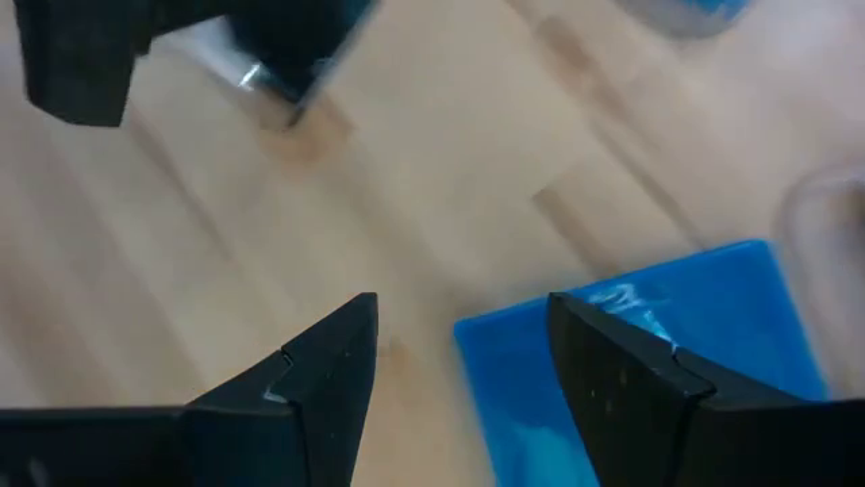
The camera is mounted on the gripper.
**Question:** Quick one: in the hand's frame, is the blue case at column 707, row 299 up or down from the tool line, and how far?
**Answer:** It's 3.0 centimeters down in the gripper's frame.

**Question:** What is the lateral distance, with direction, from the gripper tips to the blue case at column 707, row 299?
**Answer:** It's 10.6 centimeters right.

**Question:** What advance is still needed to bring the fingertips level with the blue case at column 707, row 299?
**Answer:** The blue case at column 707, row 299 is 6.8 centimeters ahead.

